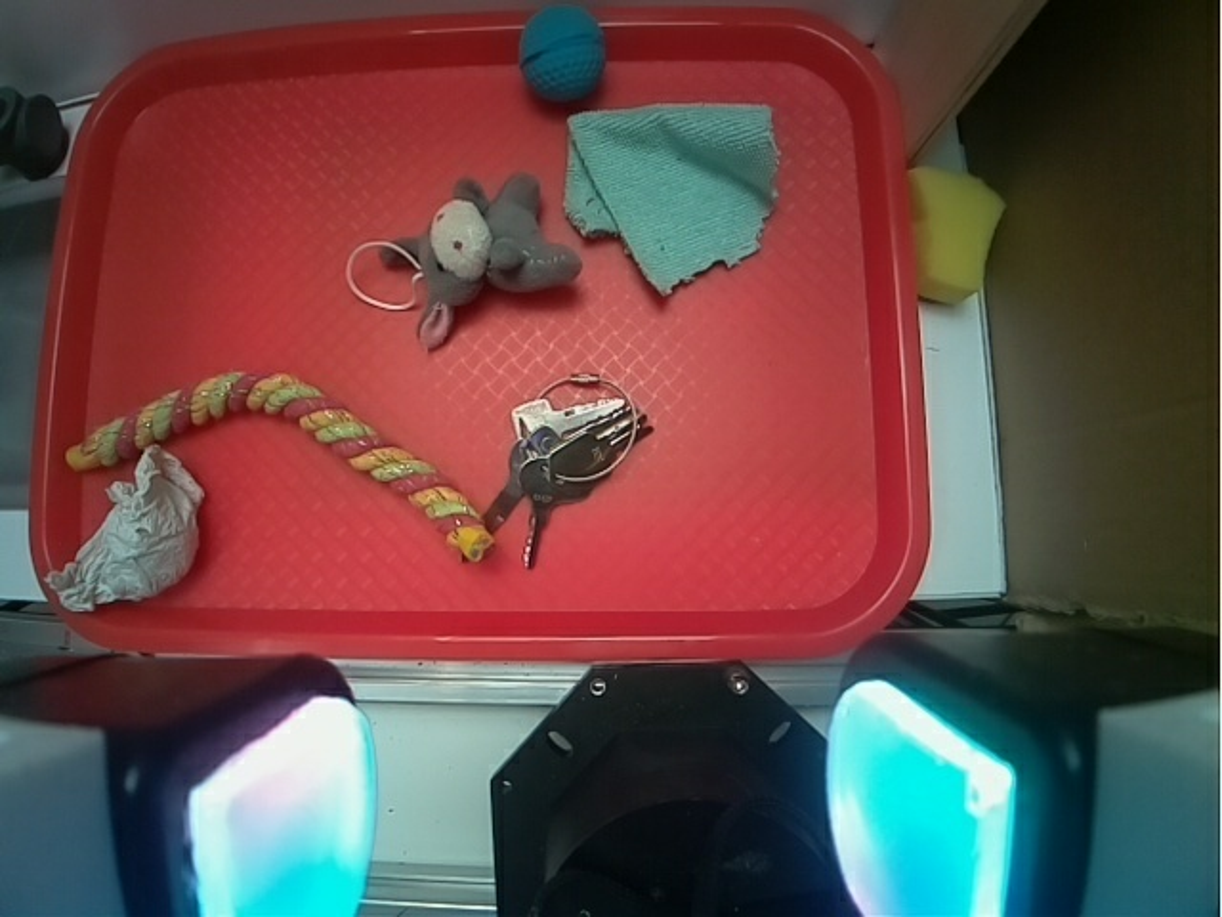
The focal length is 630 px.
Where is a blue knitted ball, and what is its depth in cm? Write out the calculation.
Pixel: (564, 50)
Endpoints: (520, 54), (606, 54)
Apparent span = 606 - 520 = 86 px
Actual span ≈ 4.0 cm
Distance = focal length · actual span / apparent span = 630 · 4.0 / 86 = 29.3 cm
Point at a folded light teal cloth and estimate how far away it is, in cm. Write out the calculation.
Pixel: (676, 182)
Endpoints: (566, 200), (776, 200)
Apparent span = 776 - 566 = 210 px
Actual span ≈ 10.0 cm
Distance = focal length · actual span / apparent span = 630 · 10.0 / 210 = 30.0 cm
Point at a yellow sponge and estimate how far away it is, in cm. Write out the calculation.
Pixel: (953, 232)
Endpoints: (955, 170), (965, 299)
Apparent span = √((965 - 955)² + (299 - 170)²) = 129 px
Actual span ≈ 6.0 cm
Distance = focal length · actual span / apparent span = 630 · 6.0 / 129 = 29.3 cm
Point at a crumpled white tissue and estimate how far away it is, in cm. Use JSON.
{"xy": [134, 545], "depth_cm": 27.4}
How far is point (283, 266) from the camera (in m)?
0.305
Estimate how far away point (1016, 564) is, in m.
0.279
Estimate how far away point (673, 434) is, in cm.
29.2
